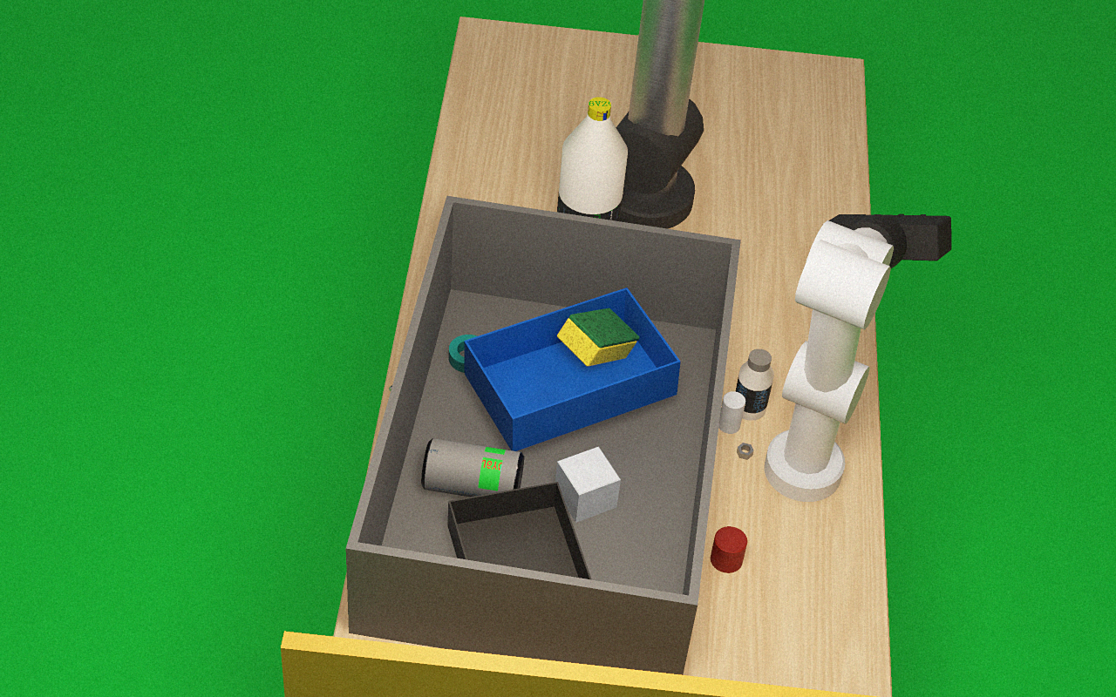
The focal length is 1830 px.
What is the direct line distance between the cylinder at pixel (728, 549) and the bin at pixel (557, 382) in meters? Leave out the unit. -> 0.33
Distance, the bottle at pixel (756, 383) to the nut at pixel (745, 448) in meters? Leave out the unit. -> 0.09
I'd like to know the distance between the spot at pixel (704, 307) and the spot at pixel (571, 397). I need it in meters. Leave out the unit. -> 0.31
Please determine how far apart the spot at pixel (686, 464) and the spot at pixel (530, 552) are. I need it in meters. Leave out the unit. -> 0.25
